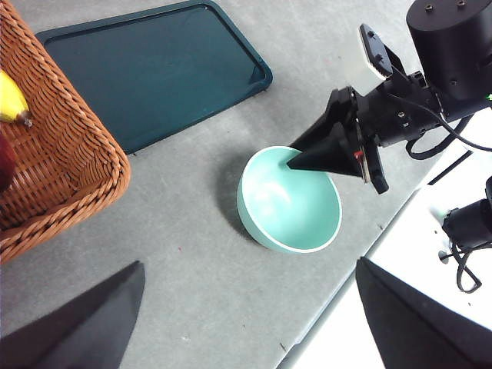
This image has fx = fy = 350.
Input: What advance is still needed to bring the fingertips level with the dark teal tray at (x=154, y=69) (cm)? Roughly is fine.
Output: 34 cm.
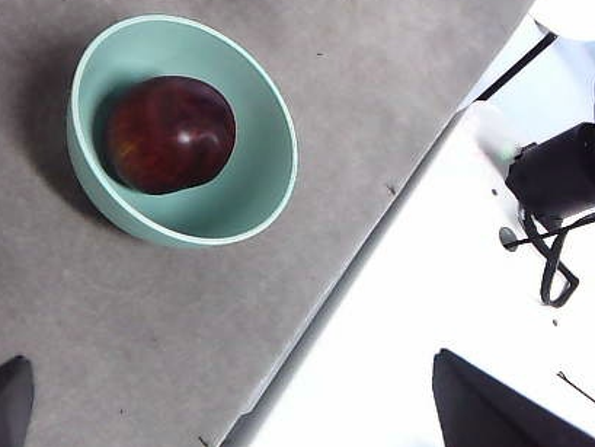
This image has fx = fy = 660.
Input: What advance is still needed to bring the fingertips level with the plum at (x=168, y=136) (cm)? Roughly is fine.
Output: 20 cm.
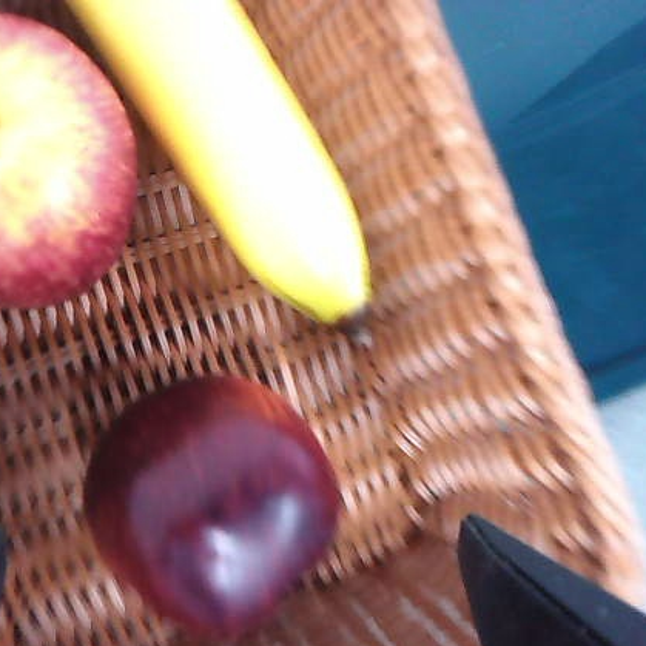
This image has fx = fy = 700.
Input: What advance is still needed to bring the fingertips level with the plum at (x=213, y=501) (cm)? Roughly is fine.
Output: 3 cm.
